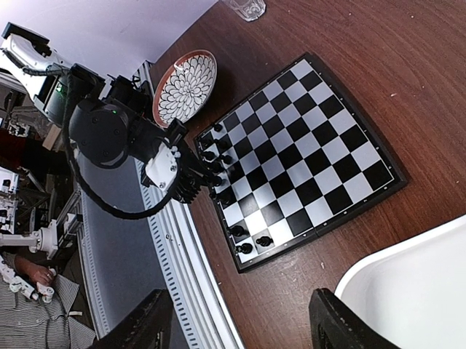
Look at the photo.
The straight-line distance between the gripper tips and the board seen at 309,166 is 28.0cm.
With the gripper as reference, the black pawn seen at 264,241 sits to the right.
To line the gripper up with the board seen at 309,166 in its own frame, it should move 10.2cm right and 4.4cm down.
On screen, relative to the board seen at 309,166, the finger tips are lower.
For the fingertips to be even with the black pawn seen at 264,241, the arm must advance 21.8cm.
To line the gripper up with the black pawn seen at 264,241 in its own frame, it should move 3.8cm right and 14.6cm down.
